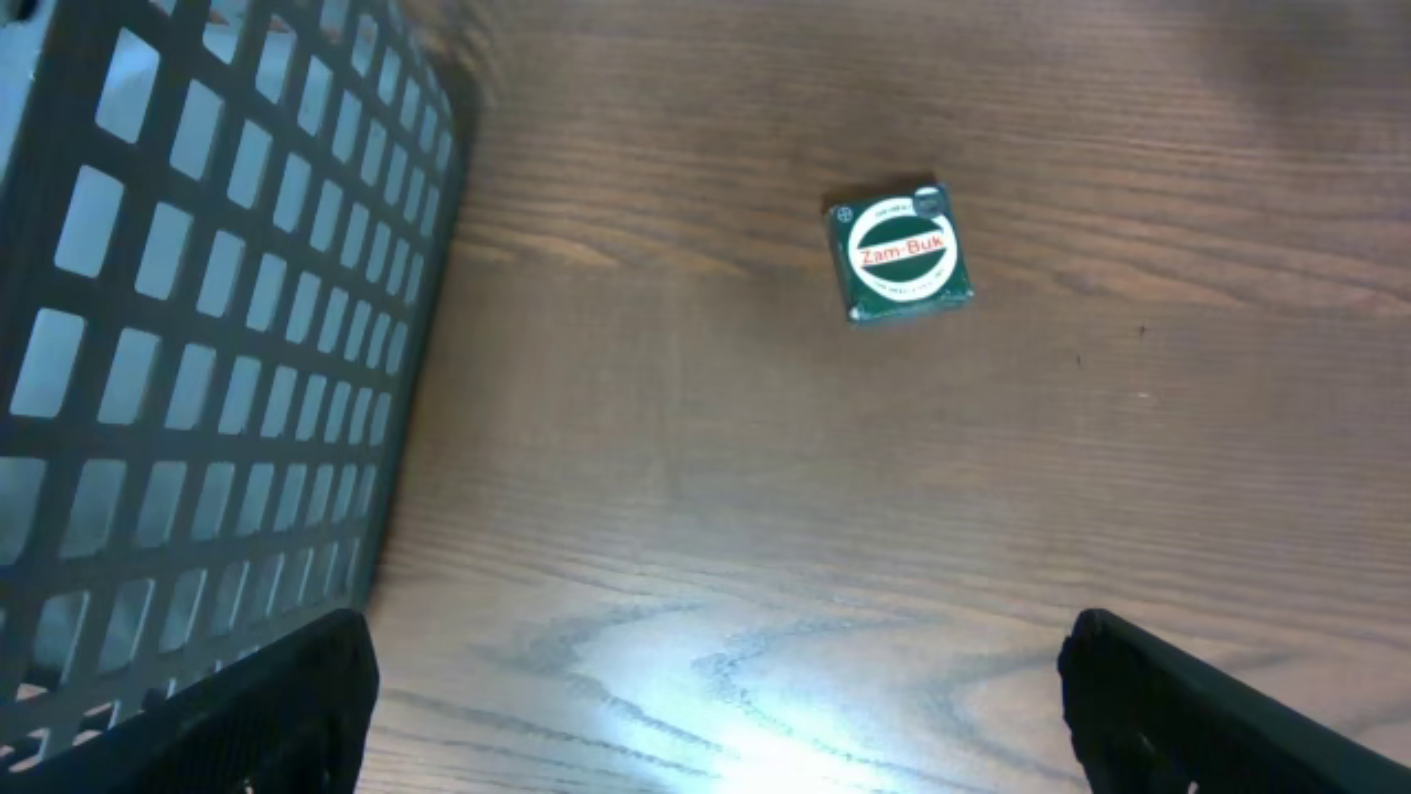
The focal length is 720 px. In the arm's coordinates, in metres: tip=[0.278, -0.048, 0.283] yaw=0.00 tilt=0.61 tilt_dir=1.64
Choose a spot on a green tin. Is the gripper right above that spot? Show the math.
Green tin: at (894, 239)
Where the gripper would land: (733, 541)
Gap right in the picture ≈ 0.083 m
Gap up in the picture ≈ 0.158 m
Picture right, in the arm's axes = (cos(yaw), sin(yaw)) = (cos(0.00), sin(0.00)) = (1.000, 0.000)
Picture up, in the arm's axes = (-sin(yaw), cos(yaw)) = (0.000, 1.000)
Move = gap right · picture right + gap up · picture up = 0.083 · (1.000, 0.000) + 0.158 · (0.000, 1.000) = (0.083, 0.158) m
Target = tip + move = (0.278, -0.048) + (0.083, 0.158) = (0.361, 0.110) m
Distance to move = √(0.083² + 0.158²) = 0.178 m
Lined up (within 0.02 m)? 0.178 ≥ 0.02, so no
